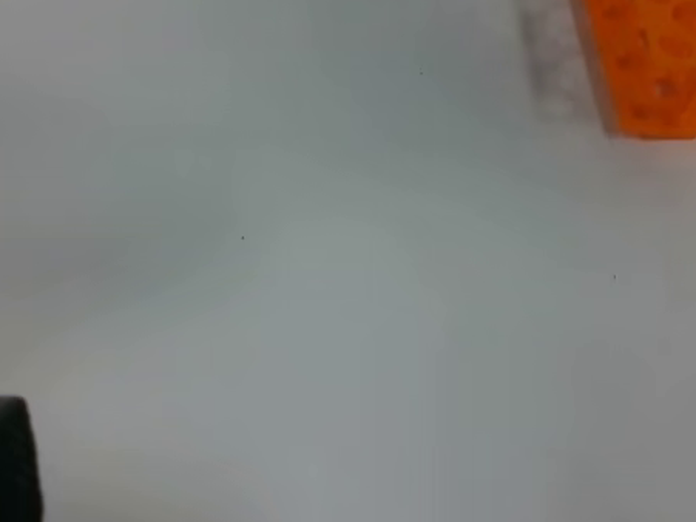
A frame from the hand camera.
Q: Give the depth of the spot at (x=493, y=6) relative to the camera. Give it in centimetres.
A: 47.5cm.
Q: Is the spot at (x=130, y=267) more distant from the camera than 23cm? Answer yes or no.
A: Yes.
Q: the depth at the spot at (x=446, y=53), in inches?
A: 18.0in.
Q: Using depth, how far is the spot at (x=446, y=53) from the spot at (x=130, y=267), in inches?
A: 7.4in.
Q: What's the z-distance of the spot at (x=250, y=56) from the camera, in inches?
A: 17.6in.
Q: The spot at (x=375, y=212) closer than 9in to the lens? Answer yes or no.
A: No.
